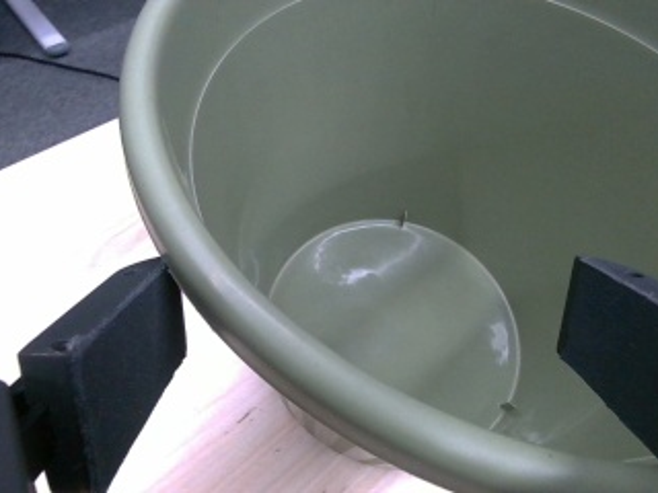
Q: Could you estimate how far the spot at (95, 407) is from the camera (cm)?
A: 6.5 cm.
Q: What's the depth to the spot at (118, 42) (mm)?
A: 1502 mm.
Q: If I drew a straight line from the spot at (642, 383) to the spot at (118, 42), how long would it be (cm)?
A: 176.8 cm.
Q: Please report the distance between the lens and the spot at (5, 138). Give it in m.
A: 1.242 m.
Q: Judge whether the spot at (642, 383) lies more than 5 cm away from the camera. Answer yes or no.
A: Yes.
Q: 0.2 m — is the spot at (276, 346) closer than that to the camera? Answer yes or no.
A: Yes.
